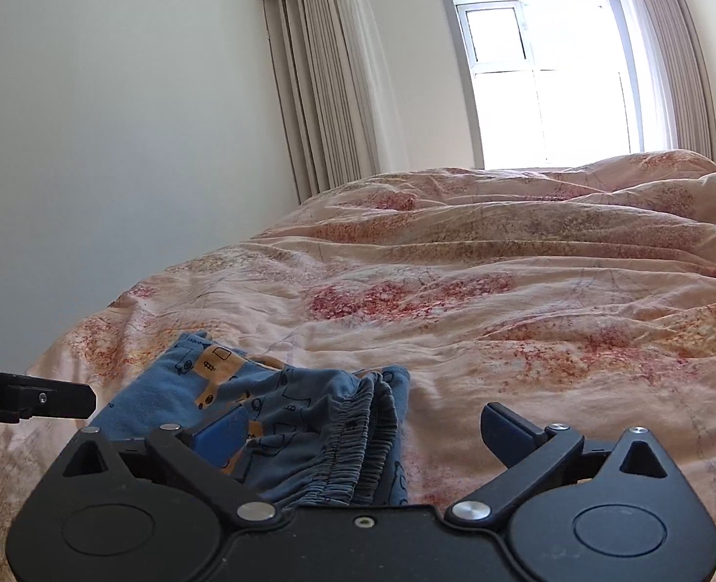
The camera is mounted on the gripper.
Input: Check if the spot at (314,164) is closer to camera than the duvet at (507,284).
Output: no
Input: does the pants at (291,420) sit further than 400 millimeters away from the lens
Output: no
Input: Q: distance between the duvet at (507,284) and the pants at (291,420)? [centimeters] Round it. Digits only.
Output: 31
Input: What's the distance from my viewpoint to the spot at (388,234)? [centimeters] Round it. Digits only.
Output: 68
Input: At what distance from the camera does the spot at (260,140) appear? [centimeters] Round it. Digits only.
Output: 236
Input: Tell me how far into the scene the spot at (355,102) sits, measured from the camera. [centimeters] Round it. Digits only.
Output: 236
